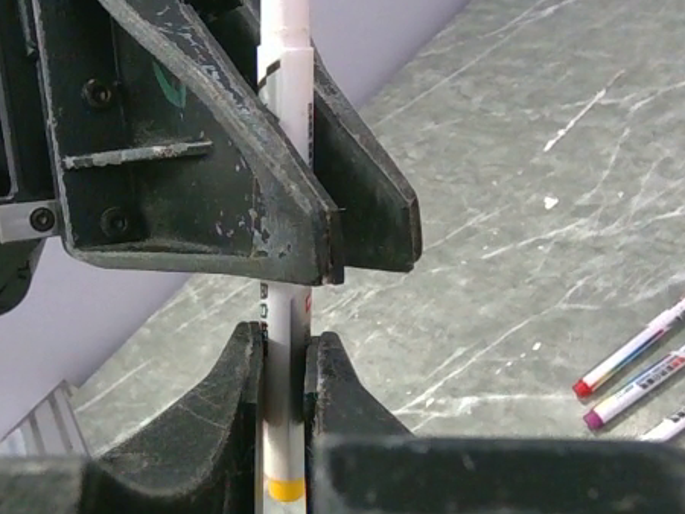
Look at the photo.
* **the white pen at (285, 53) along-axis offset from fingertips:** 0.023 m.
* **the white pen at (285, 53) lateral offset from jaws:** 0.001 m left.
